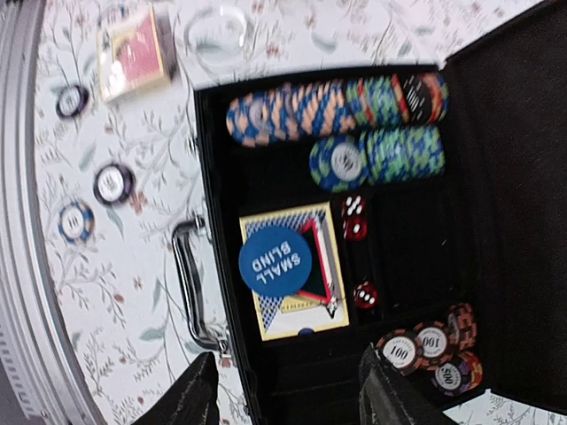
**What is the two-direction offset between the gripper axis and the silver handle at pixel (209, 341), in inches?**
Left by 2.5 in, then down by 4.2 in

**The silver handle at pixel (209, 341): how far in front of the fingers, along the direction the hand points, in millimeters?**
99 mm

